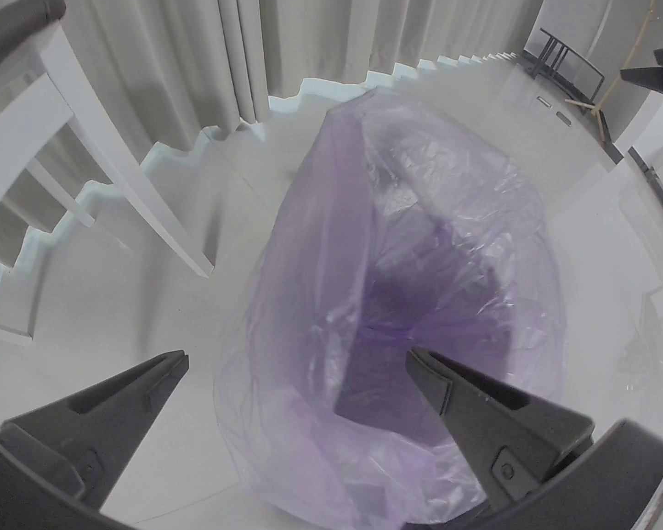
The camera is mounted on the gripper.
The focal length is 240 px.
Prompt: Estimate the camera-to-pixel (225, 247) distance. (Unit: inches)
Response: approximately 17.2 inches

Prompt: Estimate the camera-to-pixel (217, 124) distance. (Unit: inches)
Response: approximately 20.0 inches

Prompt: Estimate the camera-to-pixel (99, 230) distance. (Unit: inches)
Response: approximately 15.6 inches

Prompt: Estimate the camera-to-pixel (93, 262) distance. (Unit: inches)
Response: approximately 14.5 inches

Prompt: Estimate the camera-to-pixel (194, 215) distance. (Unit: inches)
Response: approximately 17.8 inches

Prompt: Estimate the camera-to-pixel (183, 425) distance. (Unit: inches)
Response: approximately 12.0 inches

